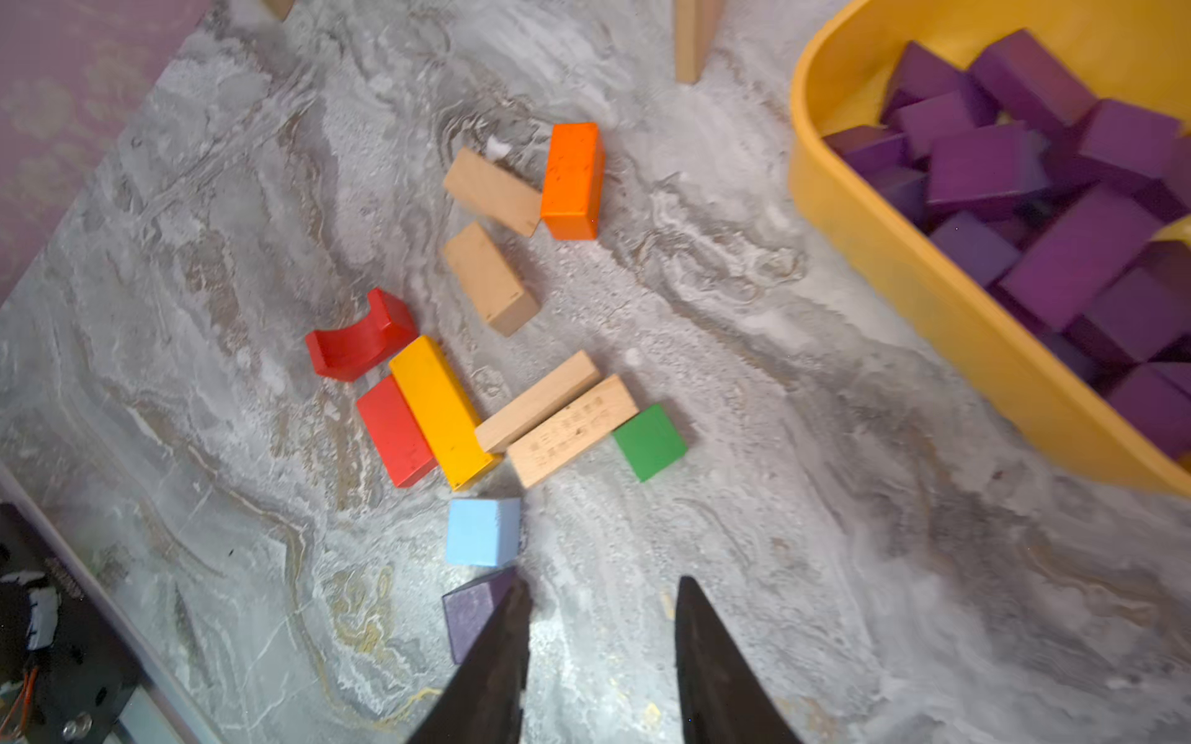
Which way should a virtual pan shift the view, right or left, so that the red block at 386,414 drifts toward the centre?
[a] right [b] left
[b] left
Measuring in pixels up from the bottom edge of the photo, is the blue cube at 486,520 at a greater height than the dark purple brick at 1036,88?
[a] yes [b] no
[b] no
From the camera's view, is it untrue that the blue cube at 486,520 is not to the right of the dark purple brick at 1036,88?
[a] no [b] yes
[a] no
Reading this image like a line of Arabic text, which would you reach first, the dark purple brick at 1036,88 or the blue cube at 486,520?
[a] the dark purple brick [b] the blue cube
[a] the dark purple brick
